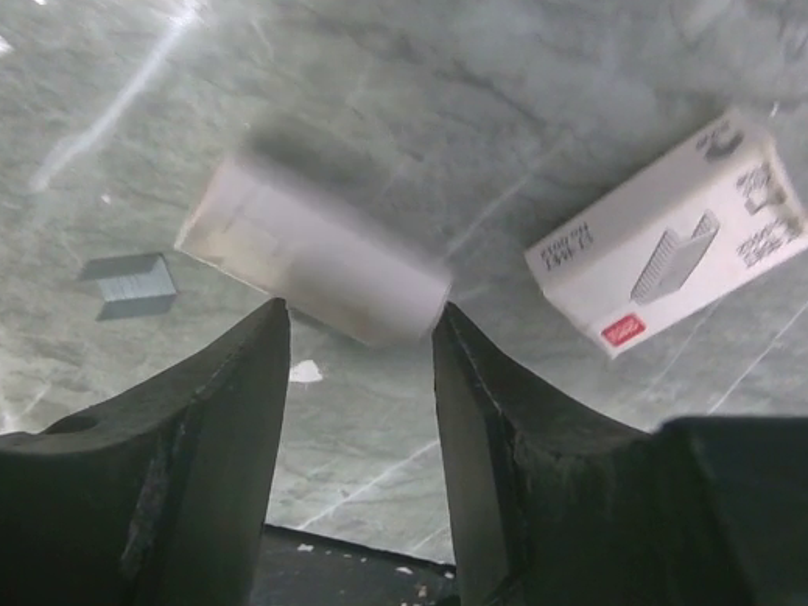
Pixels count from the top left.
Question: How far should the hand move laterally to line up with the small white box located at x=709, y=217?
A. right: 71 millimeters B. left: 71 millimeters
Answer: A. right: 71 millimeters

